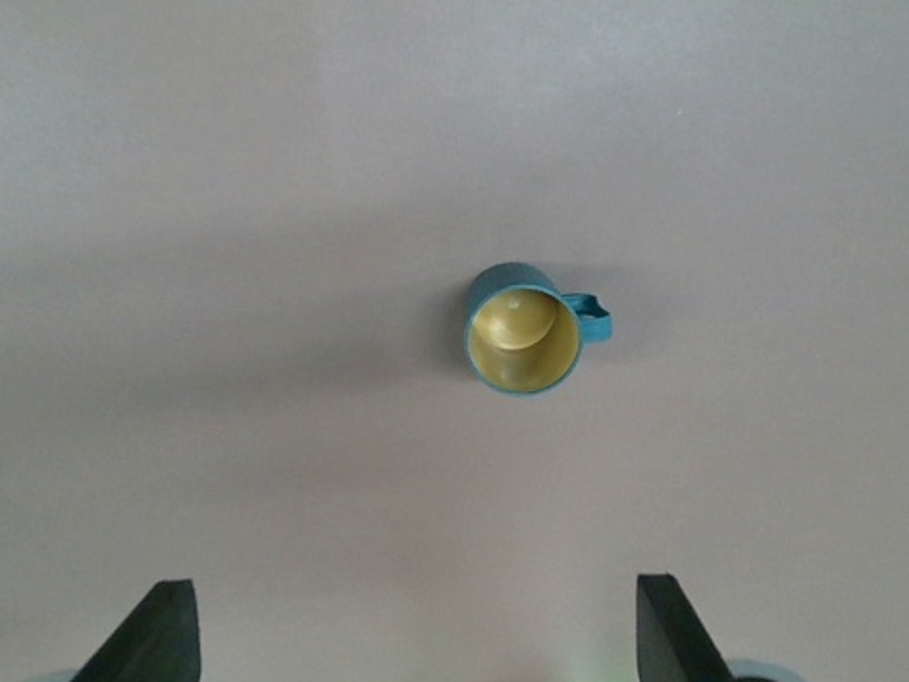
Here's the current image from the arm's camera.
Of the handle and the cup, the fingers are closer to the handle.
